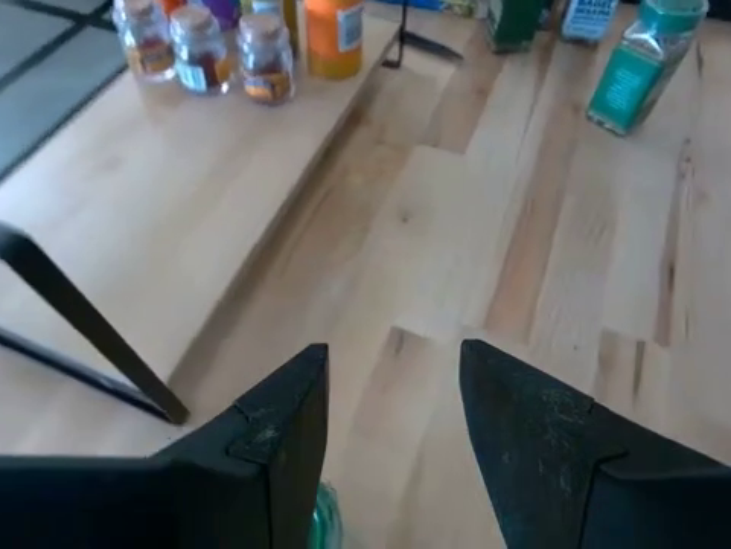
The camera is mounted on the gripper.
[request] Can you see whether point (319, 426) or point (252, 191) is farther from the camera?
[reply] Point (252, 191).
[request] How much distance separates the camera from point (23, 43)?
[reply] 192.8 cm.
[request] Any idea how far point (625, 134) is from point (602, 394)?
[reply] 25.9 cm.
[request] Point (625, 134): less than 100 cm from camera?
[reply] Yes.
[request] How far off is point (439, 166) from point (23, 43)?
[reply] 225.2 cm.
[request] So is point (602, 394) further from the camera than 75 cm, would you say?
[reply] No.
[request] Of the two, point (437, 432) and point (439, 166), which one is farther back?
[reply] Point (439, 166).
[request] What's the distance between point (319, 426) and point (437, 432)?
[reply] 22.4 cm.
